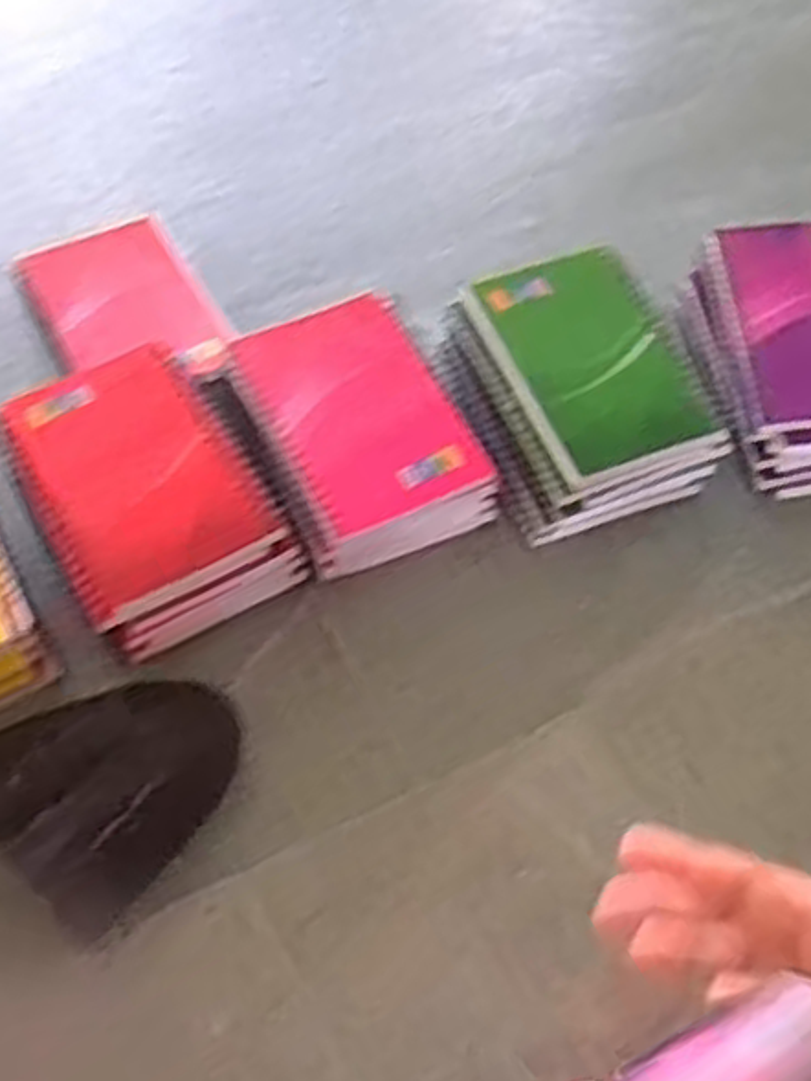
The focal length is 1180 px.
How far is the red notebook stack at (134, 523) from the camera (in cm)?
54.5
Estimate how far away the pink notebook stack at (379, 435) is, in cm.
56.3
